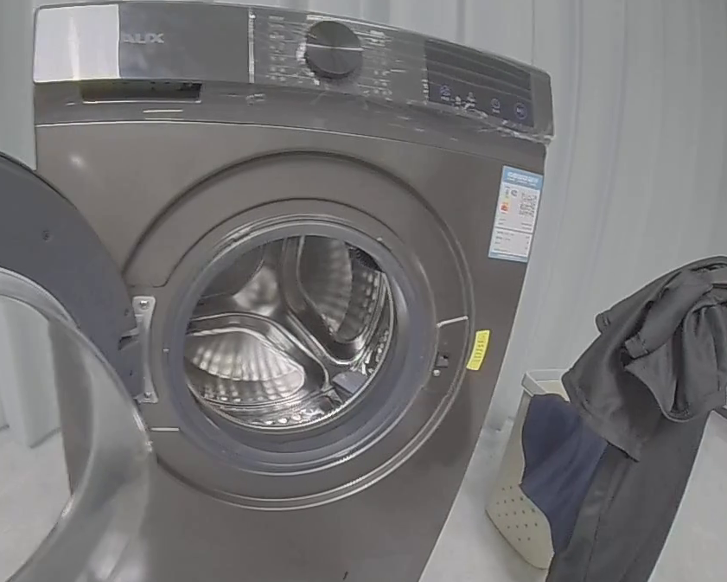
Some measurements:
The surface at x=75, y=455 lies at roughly thirteen inches from the camera.
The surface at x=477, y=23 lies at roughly forty-five inches from the camera.
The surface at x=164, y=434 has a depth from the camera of twenty inches.
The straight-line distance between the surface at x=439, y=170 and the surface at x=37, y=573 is twenty-three inches.
